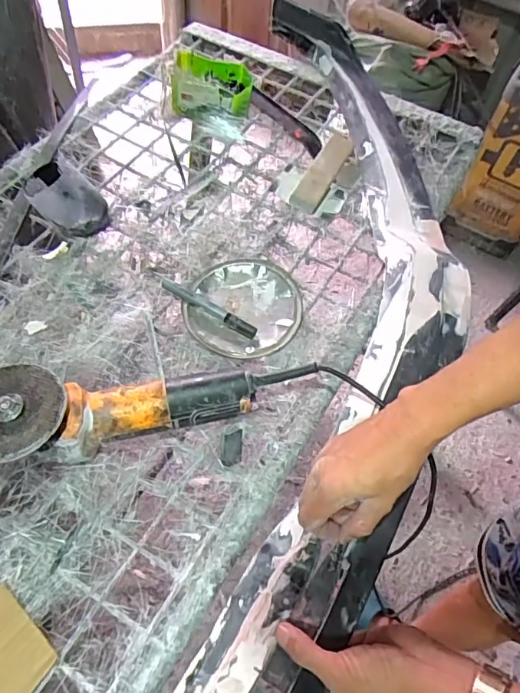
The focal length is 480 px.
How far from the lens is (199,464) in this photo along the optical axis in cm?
52.8

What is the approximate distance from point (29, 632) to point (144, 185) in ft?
1.983

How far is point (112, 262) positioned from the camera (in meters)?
0.677

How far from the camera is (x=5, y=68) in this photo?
879 millimetres

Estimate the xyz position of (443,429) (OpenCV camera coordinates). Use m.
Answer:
(0.144, 0.065, 0.377)

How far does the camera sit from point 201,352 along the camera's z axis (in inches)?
23.86

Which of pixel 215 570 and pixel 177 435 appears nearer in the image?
pixel 215 570

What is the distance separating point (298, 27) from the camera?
91.8 centimetres

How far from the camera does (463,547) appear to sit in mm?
1236

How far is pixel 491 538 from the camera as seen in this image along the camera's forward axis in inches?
28.05

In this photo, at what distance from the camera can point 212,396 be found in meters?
0.509

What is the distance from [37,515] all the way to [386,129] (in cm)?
75.9

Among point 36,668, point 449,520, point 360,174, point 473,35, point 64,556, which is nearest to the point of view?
point 36,668

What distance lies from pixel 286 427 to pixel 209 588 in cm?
18.2

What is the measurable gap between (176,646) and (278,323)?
0.368m

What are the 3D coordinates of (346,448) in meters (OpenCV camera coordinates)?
(0.073, 0.086, 0.406)

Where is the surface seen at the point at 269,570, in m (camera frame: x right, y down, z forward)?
(0.009, 0.205, 0.440)

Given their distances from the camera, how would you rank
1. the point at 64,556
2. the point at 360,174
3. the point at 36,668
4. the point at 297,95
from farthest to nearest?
the point at 297,95, the point at 360,174, the point at 64,556, the point at 36,668

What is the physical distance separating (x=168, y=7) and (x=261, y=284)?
2.153 m

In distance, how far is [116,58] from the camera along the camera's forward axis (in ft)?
7.603

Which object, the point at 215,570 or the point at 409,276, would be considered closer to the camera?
the point at 215,570

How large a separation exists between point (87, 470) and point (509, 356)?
42.8 centimetres
